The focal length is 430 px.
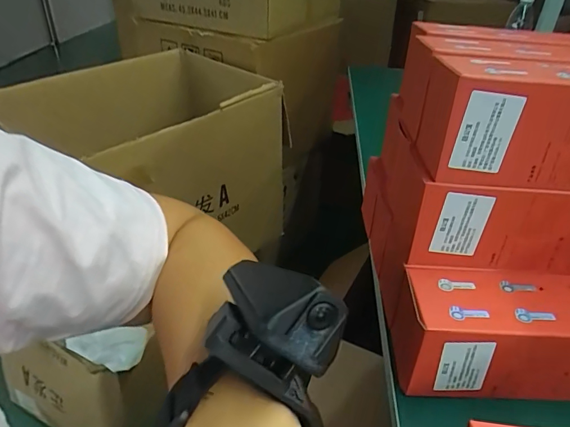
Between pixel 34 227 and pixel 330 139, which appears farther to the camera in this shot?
pixel 330 139

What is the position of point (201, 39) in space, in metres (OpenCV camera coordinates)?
(-0.208, -0.441, 1.105)

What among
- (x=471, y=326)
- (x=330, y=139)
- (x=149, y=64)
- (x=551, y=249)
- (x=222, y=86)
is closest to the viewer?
(x=471, y=326)

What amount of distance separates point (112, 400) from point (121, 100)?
77.5cm

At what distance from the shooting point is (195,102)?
1134mm

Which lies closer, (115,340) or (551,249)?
(551,249)

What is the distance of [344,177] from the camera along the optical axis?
199.5cm

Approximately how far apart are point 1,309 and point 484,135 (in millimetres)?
320

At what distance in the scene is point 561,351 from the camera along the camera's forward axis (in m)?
0.325

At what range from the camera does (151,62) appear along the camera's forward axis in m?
1.184

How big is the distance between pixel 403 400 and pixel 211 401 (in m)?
0.246

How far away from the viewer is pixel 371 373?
84.8 cm

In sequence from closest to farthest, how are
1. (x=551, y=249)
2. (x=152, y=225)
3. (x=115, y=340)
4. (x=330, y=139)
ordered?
(x=152, y=225), (x=551, y=249), (x=115, y=340), (x=330, y=139)

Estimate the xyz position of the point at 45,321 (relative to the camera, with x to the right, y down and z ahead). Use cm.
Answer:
(-13.0, 5.9, 24.4)

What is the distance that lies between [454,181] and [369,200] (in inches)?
10.66

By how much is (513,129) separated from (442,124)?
5.7 cm

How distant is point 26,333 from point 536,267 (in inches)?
15.37

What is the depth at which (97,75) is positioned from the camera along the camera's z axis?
1.230m

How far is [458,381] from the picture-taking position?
35.1cm

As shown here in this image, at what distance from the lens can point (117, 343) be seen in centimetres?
82.4

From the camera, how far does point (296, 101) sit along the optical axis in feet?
5.728

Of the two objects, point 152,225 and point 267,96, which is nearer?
point 152,225

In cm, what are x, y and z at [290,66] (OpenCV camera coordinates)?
(2.1, -48.9, 143.3)
